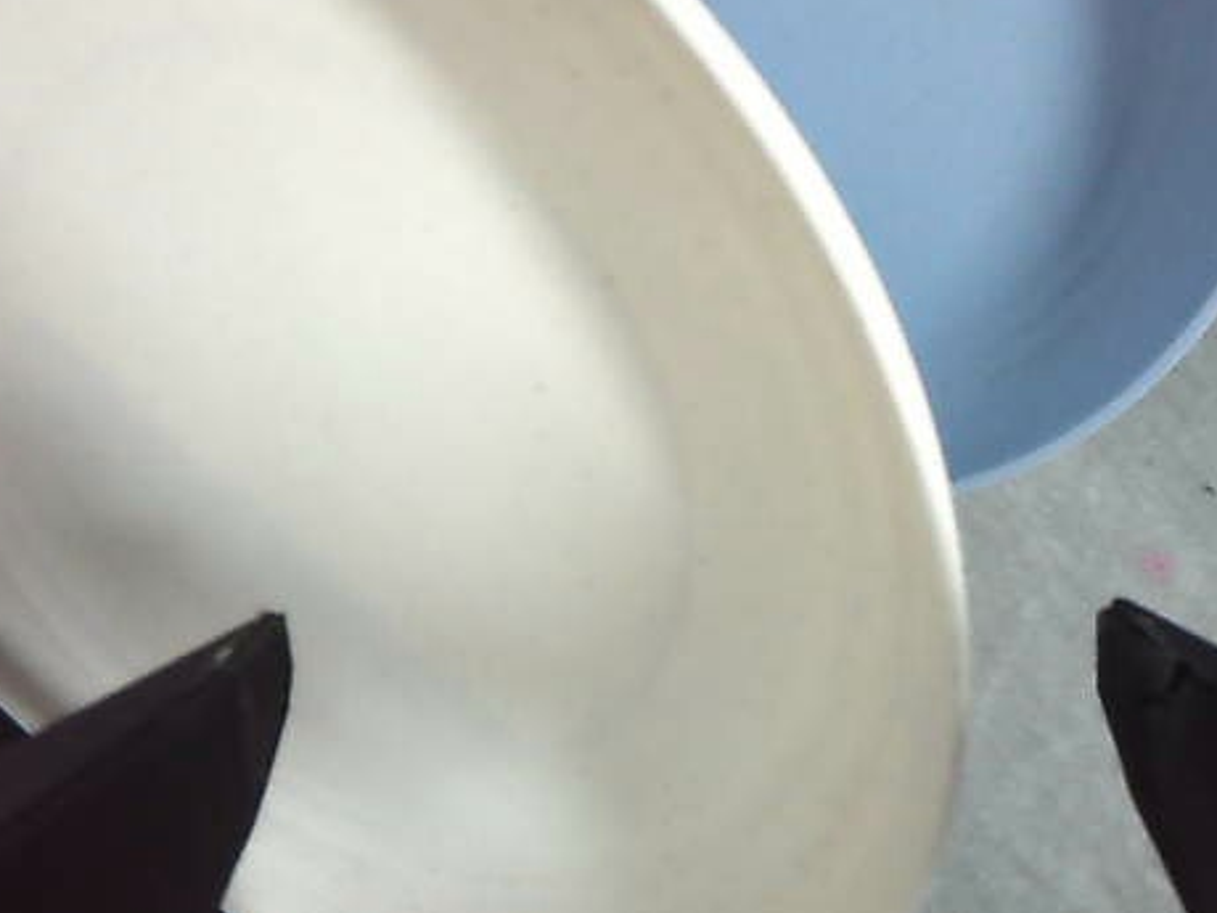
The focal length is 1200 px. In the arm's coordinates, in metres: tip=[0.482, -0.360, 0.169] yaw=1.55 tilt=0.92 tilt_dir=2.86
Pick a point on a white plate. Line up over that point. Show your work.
White plate: at (334, 244)
Spot straight below the gripper: (587, 753)
Gap right in the picture: about -0.046 m
Gap up in the picture: about 0.058 m
Picture right, in the arm's axes = (cos(yaw), sin(yaw)) = (cos(1.55), sin(1.55)) = (0.021, 1.000)
Picture up, in the arm's axes = (-sin(yaw), cos(yaw)) = (-1.000, 0.021)
Move = gap right * picture right + gap up * picture up = -0.046 * (0.021, 1.000) + 0.058 * (-1.000, 0.021) = (-0.059, -0.045) m
Target = tip + move = (0.482, -0.360) + (-0.059, -0.045) = (0.423, -0.405) m
Length of the move = sqrt((-0.059)^2 + (-0.045)^2) = 0.074 m
Lined up already (within 0.02 m)? 0.074 >= 0.02, so no
